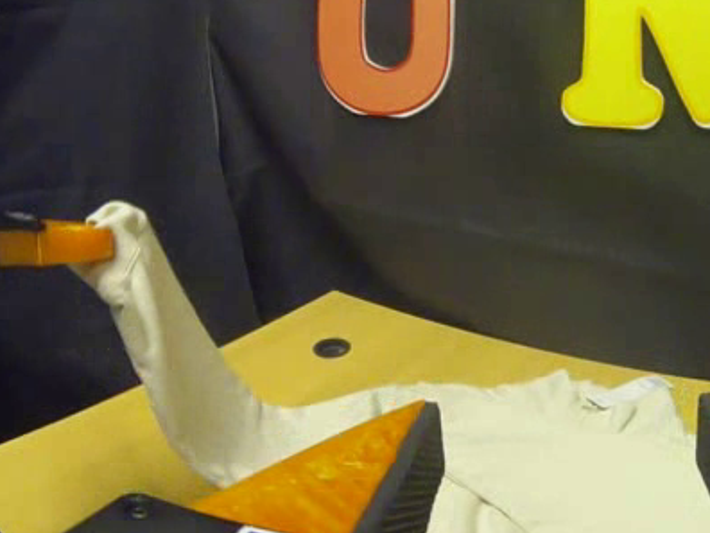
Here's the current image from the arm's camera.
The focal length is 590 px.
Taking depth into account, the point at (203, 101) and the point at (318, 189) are 36.6cm apart.
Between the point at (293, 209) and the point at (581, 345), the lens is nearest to the point at (581, 345).
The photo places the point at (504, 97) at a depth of 63.2cm.
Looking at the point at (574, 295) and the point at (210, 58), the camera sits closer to the point at (574, 295).
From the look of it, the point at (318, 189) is 92.2cm from the camera.
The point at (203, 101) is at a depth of 108.0cm.
